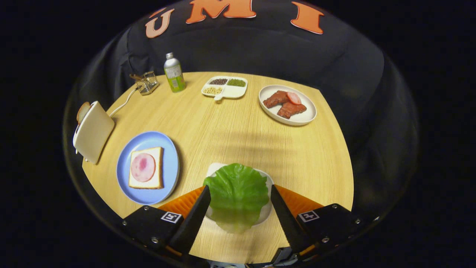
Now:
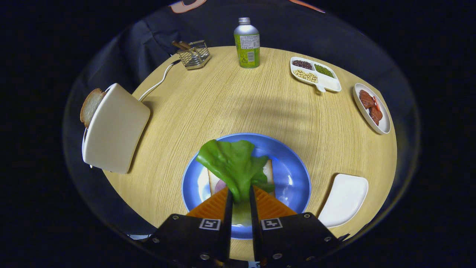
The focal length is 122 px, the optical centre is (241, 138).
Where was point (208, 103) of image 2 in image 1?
[144, 118]
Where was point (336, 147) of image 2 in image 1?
[220, 140]
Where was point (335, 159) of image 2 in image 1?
[217, 149]
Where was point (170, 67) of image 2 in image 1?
[133, 92]
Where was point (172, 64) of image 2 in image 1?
[135, 89]
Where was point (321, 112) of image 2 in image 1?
[213, 116]
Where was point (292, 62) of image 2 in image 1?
[209, 82]
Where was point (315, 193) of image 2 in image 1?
[195, 177]
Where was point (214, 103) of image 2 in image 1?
[147, 118]
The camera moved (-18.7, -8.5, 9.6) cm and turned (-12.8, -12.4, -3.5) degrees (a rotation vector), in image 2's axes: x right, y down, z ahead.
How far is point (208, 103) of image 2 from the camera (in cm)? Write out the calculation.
Match in image 1: (144, 118)
Lens distortion: too large to triangulate
Depth by eye ~ 27.5 cm
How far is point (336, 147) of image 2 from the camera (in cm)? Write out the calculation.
Match in image 1: (220, 140)
Lens distortion: too large to triangulate
Depth by eye ~ 20.1 cm
